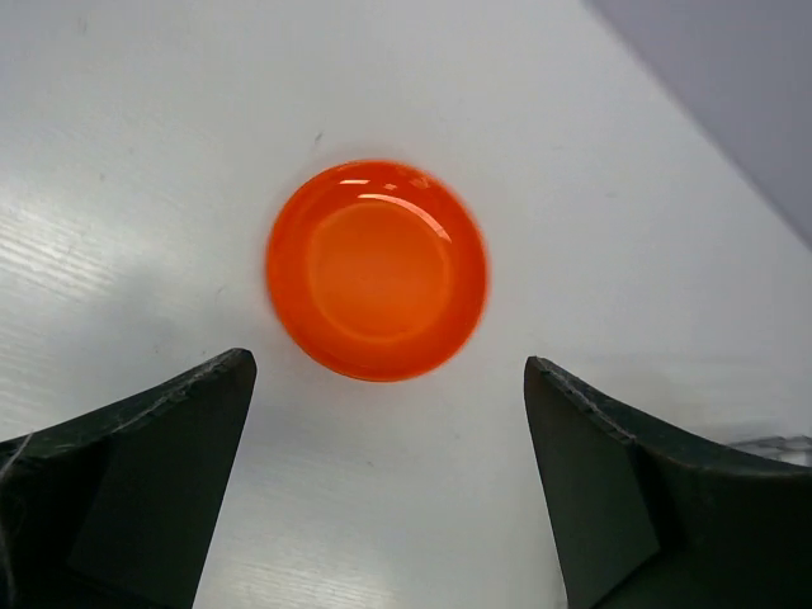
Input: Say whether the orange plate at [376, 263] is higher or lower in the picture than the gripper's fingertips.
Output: In the picture, the orange plate at [376, 263] appears higher than the gripper's fingertips.
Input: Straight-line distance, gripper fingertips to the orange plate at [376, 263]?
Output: Around 22.0 centimeters, I'd say.
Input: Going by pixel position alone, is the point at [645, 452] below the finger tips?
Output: Yes.
